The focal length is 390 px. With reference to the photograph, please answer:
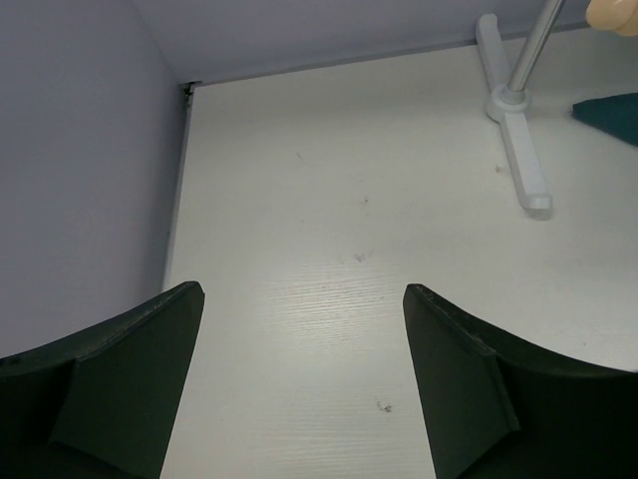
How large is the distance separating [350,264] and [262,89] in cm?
37.2

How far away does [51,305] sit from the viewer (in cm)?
38.8

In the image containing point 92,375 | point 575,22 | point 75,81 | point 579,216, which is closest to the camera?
point 92,375

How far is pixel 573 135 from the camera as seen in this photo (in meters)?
0.547

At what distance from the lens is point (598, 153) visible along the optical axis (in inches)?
20.84

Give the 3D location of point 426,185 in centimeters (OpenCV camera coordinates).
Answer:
(15.8, -8.6, 55.3)

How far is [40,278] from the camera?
0.379 meters

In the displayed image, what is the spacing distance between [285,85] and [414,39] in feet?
0.782

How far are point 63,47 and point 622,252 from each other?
0.705 meters

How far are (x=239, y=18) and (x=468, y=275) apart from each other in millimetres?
534

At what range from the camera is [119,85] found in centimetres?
54.5

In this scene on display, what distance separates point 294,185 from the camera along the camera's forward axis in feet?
1.933

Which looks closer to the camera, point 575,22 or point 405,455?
point 405,455

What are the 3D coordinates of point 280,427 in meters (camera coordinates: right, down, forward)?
(-0.040, 0.211, 0.451)

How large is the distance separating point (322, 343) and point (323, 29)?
0.513 m

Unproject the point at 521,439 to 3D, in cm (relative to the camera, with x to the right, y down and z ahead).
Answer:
(3.6, 3.3, 6.6)

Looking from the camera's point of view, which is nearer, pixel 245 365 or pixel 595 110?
pixel 245 365

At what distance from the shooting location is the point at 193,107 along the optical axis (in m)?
0.696

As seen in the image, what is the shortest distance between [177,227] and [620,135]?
644 millimetres

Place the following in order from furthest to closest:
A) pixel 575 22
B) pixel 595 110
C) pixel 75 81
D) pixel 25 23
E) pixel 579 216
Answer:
pixel 575 22
pixel 595 110
pixel 579 216
pixel 75 81
pixel 25 23

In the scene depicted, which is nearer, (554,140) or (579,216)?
(579,216)

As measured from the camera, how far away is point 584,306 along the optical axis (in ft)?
1.480

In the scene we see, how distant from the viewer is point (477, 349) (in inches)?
3.25
